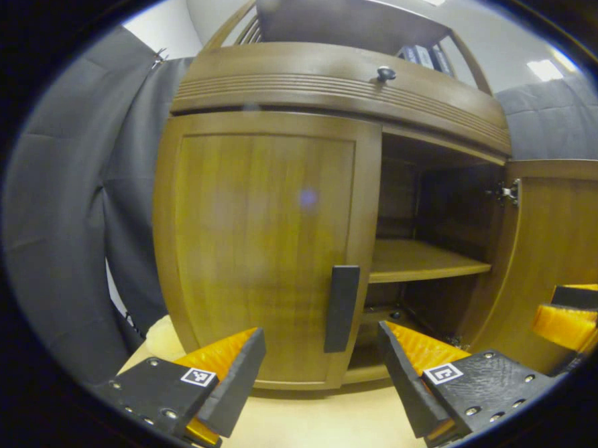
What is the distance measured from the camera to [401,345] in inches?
3.60

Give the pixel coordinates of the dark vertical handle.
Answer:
[342,307]

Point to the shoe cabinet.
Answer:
(344, 92)

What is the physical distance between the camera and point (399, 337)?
0.10 meters

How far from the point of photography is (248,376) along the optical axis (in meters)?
0.09

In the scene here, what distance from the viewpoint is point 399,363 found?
76mm

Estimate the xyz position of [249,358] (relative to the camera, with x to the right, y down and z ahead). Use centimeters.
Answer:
(-3.1, 8.9, 10.0)

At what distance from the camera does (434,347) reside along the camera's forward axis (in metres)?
0.08

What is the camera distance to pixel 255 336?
0.398ft

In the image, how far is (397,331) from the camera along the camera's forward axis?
10.8 centimetres

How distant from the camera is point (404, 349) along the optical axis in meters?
0.09
